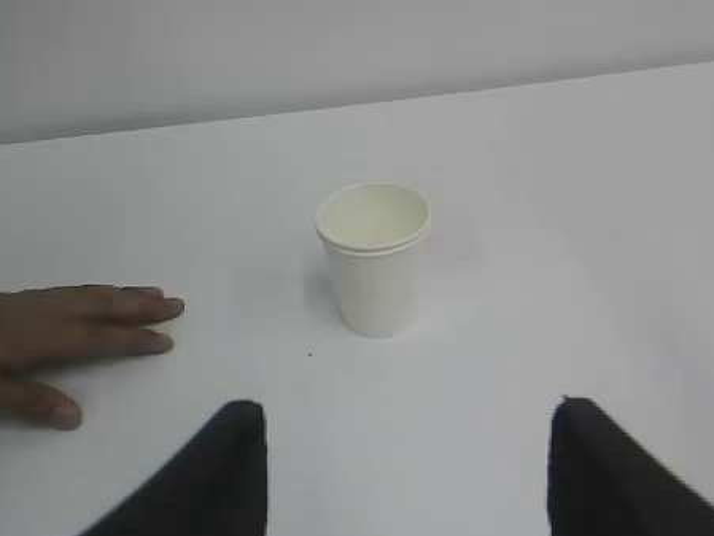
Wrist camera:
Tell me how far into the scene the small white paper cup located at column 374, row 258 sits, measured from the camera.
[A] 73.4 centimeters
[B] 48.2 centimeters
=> [B] 48.2 centimeters
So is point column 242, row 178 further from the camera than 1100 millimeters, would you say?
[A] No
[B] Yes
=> [A] No
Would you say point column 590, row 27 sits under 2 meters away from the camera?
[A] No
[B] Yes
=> [B] Yes
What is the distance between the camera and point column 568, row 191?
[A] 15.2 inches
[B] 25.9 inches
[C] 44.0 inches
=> [B] 25.9 inches
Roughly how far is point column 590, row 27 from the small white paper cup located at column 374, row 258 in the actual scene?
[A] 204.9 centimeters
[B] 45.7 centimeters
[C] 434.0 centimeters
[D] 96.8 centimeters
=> [B] 45.7 centimeters
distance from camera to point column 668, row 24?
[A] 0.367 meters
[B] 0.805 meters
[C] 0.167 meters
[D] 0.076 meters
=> [B] 0.805 meters
